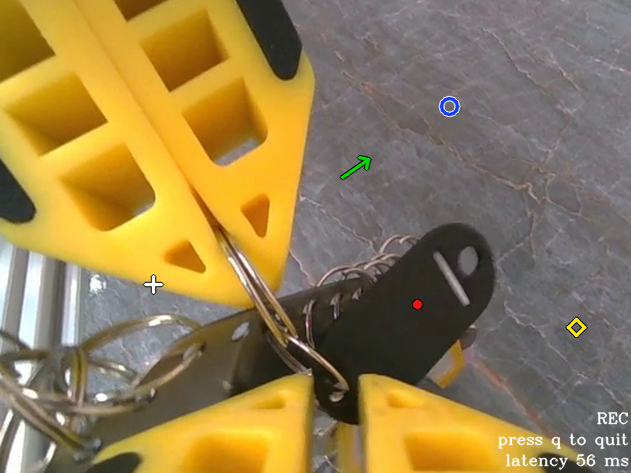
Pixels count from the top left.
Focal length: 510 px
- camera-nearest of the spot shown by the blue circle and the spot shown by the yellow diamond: spot shown by the yellow diamond
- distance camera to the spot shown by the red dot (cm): 10.3
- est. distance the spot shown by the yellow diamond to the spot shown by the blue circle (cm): 15.5
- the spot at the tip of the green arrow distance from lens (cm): 29.6
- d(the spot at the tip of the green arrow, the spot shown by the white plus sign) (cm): 22.9
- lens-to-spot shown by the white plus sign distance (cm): 8.1
